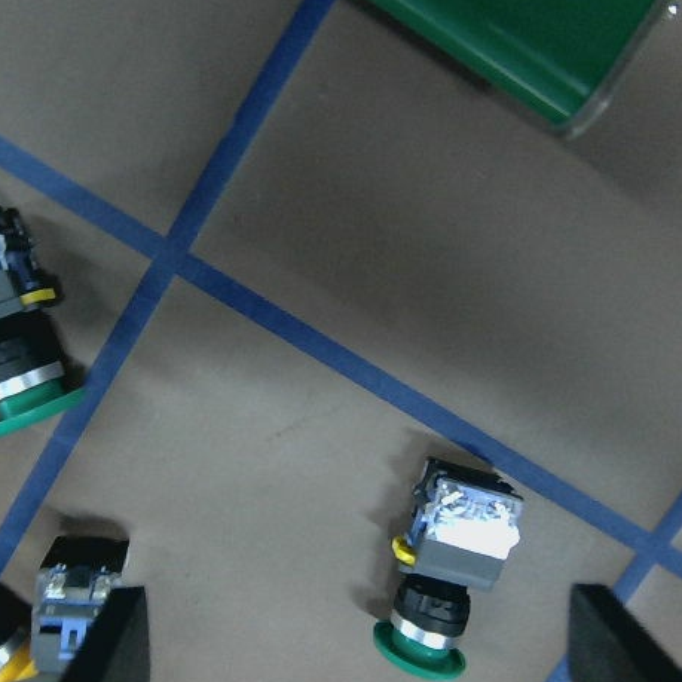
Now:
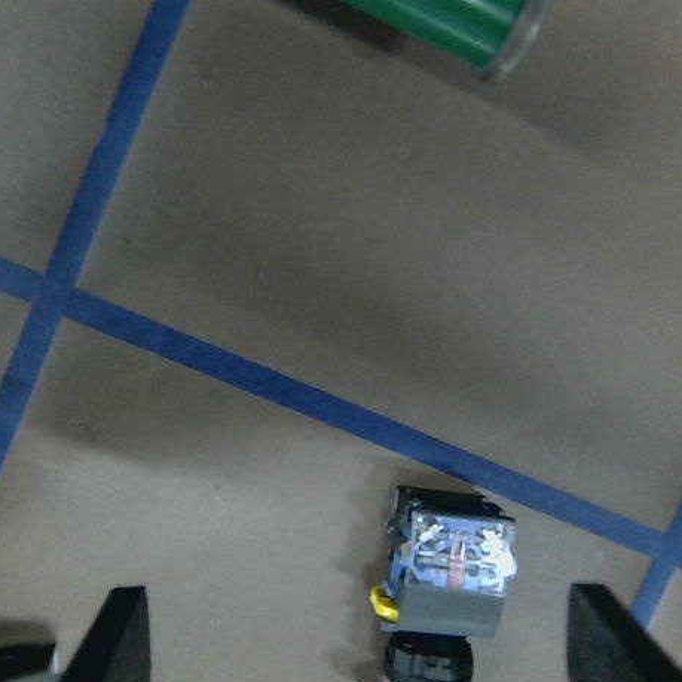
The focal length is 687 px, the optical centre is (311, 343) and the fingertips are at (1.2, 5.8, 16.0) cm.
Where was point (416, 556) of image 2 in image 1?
[436, 515]
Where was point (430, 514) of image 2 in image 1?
[453, 483]
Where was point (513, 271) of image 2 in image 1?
[555, 289]
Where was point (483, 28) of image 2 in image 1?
[563, 94]
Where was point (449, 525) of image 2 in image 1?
[468, 494]
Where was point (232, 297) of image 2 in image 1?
[315, 279]
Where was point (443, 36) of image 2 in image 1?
[529, 97]
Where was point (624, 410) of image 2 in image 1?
[632, 423]
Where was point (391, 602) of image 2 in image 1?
[410, 550]
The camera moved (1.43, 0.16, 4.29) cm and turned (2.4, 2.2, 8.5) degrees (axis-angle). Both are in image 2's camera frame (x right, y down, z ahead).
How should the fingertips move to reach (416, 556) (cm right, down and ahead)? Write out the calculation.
In image 1: (436, 515)
Lens distortion: small
With the camera's turn undone = (436, 515) rotated by (-2.4, -2.2, -8.5) degrees = (436, 526)
Shift in y = 526 − 556 = -30 px
Pixels from centre = 526 − 343 = 183 px
Depth = (focal length × move down − pixels from centre × move ahead) ÷ shift = (687 × 0.16 − 183 × 4.29) ÷ (-30) = (109.92 − 785.07) ÷ (-30) = -675.15 ÷ (-30) = 22.5 cm
Right of the camera = (x − centre x) × depth ÷ focal length = (416 − 311) × 22.5 ÷ 687 = 3.4 cm
Down from the camera = (y − centre y) × depth ÷ focal length = (556 − 343) × 22.5 ÷ 687 = 7.0 cm
From the fingertips = (right, down, depth) − fingertips = (3.4, 7.0, 22.5) − (1.2, 5.8, 16.0) = (2.2, 1.2, 6.5) cm
Would closing now pinch that exact spot? no
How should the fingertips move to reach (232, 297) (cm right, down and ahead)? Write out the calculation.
In image 1: (315, 279)
Lens distortion: small
With the camera's turn undone = (315, 279) rotated by (-2.4, -2.2, -8.5) degrees = (281, 310)
Shift in x = 281 − 232 = 49 px
Pixels from centre = 281 − 311 = -30 px
Depth = (focal length × move right − pixels from centre × move ahead) ÷ shift = (687 × 1.43 − (-30) × 4.29) ÷ 49 = (982.41 − (-128.7)) ÷ 49 = 1111.11 ÷ 49 = 22.7 cm
Right of the camera = (x − centre x) × depth ÷ focal length = (232 − 311) × 22.7 ÷ 687 = -2.6 cm
Down from the camera = (y − centre y) × depth ÷ focal length = (297 − 343) × 22.7 ÷ 687 = -1.5 cm
From the fingertips = (right, down, depth) − fingertips = (-2.6, -1.5, 22.7) − (1.2, 5.8, 16.0) = (-3.8, -7.3, 6.7) cm
Would closing now pinch that exact spot? no
